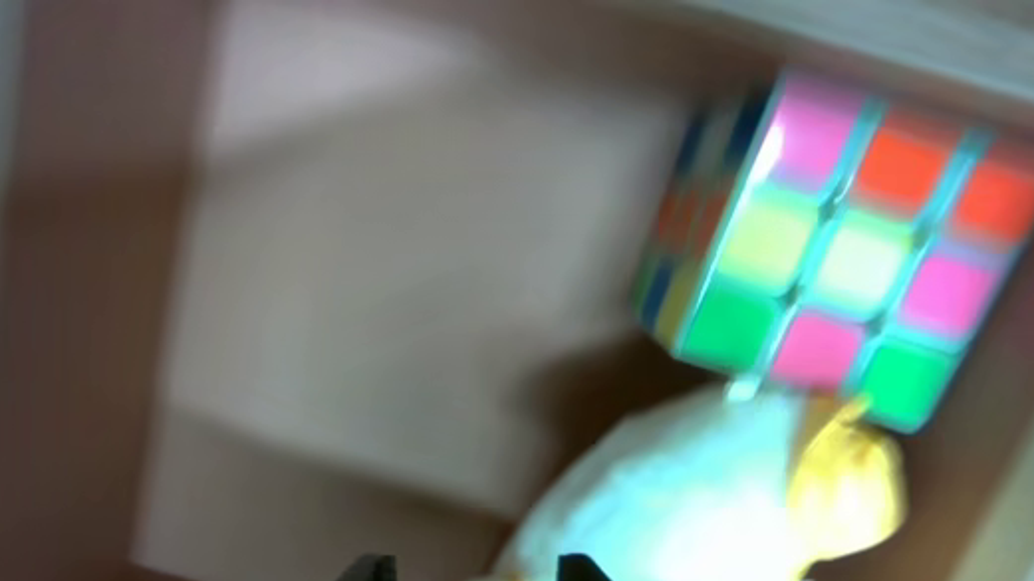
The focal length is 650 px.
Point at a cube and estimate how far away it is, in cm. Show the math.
Pixel: (854, 207)
Opposite edges: (799, 385), (890, 102)
Size in the image = √((890 - 799)² + (385 - 102)²) = 297 px
Real size ≈ 5.5 cm
Distance from the camera = focal length · real size / size in the image = 650 · 5.5 / 297 = 12.0 cm
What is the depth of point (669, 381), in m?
0.19
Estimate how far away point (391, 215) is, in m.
0.18
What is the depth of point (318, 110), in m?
0.18
